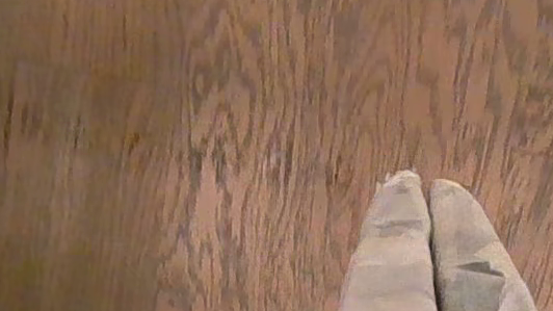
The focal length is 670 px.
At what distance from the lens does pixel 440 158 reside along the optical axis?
52.2 cm

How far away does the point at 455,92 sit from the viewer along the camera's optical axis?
0.520 metres

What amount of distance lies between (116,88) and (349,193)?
0.648 feet

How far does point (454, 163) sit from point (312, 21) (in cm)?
15.6

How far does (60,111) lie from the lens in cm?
55.1

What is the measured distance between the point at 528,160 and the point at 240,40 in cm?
24.4

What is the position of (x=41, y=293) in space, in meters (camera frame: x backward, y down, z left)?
(-0.558, 0.113, 0.188)

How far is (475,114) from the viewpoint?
51.9 centimetres

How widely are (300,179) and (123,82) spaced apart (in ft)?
0.510

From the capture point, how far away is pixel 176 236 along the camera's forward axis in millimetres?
545

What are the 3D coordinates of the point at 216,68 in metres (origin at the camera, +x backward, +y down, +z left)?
(-0.538, -0.066, 0.044)

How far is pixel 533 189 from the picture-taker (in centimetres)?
51.6

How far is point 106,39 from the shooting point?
1.788ft

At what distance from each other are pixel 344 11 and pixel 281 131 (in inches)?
4.08

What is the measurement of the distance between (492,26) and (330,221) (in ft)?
0.647

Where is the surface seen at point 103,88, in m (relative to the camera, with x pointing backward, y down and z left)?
(-0.547, -0.049, 0.131)

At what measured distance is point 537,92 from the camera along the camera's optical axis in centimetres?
51.4

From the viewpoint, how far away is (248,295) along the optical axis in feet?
1.774
